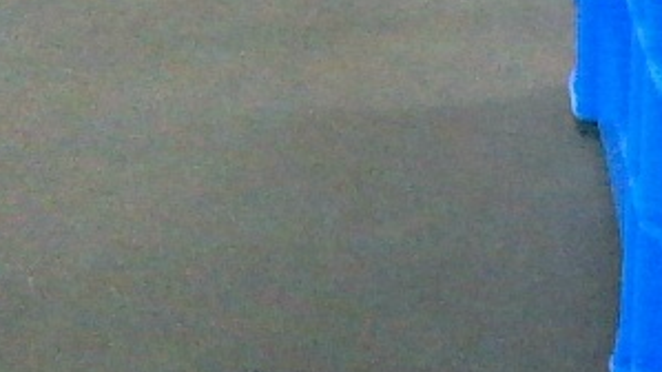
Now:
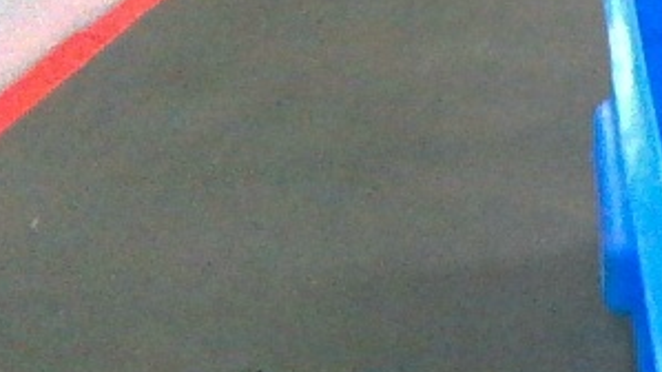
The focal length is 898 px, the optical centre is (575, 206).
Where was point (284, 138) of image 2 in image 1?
[236, 15]
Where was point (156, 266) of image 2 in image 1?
[97, 111]
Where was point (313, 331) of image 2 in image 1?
[265, 158]
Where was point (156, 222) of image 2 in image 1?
[98, 78]
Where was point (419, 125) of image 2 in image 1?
[377, 5]
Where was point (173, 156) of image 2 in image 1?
[118, 29]
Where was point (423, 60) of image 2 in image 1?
out of view
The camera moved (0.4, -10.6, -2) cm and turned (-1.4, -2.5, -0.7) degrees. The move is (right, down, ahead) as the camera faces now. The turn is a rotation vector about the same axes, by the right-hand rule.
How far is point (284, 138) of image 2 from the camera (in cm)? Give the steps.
In image 1: (236, 15)
Lens distortion: small
With the camera's turn undone = (236, 15) rotated by (1.4, 2.5, 0.7) degrees = (281, -9)
Disparity in y = -9 − 138 = -147 px
Pixels from centre = -9 − 206 = -215 px
Depth = (focal length × move down − pixels from centre × move ahead) / disparity = (898 × (-10.6) − (-215) × (-2)) / (-147) = (-9518.8 − 430) / (-147) = -9948.8 / (-147) = 67.7 cm
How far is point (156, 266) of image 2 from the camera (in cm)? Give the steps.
In image 1: (97, 111)
Lens distortion: small
With the camera's turn undone = (97, 111) rotated by (1.4, 2.5, 0.7) degrees = (146, 86)
Disparity in y = 86 − 266 = -180 px
Pixels from centre = 86 − 206 = -120 px
Depth = (focal length × move down − pixels from centre × move ahead) / disparity = (898 × (-10.6) − (-120) × (-2)) / (-180) = (-9518.8 − 240) / (-180) = -9758.8 / (-180) = 54.2 cm
